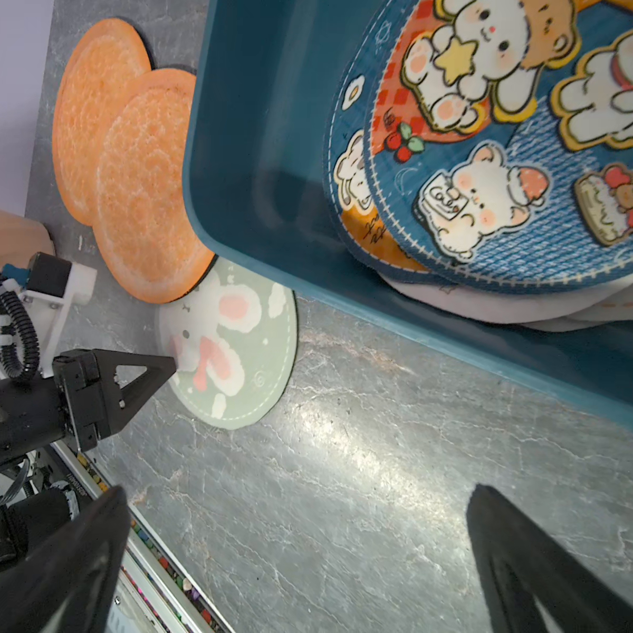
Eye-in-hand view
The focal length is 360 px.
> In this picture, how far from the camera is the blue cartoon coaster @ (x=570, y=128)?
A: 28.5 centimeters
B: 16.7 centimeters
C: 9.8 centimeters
B
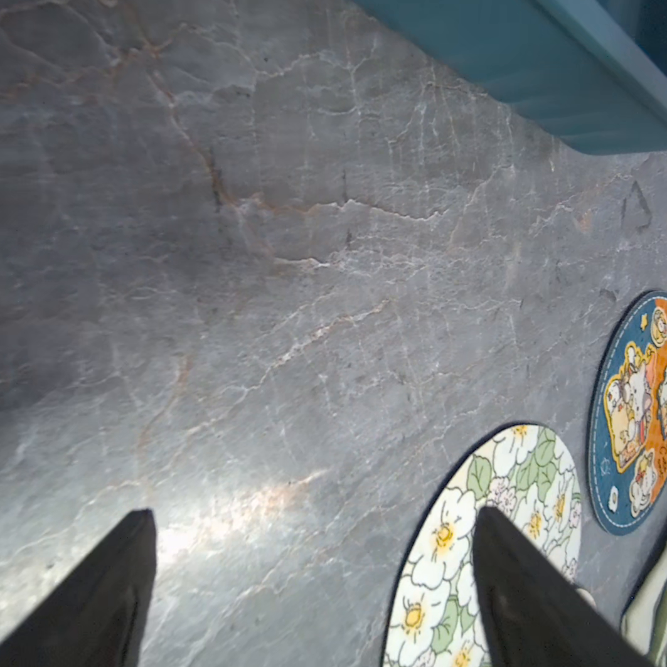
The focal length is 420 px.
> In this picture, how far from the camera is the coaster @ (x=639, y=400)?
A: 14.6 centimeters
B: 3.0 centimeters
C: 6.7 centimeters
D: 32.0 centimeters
D
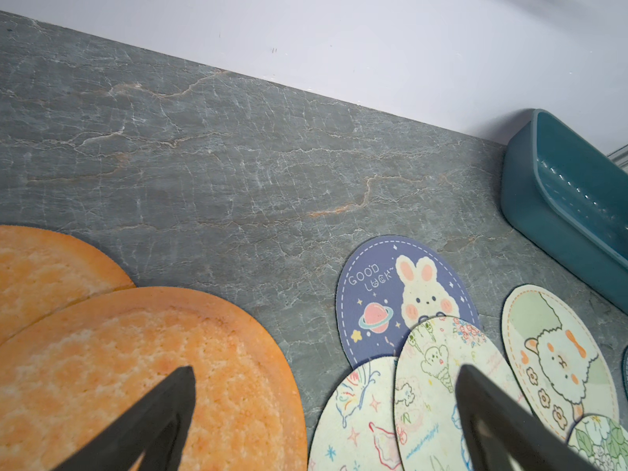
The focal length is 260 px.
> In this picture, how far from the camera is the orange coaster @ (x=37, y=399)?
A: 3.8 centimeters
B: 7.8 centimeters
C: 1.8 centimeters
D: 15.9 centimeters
D
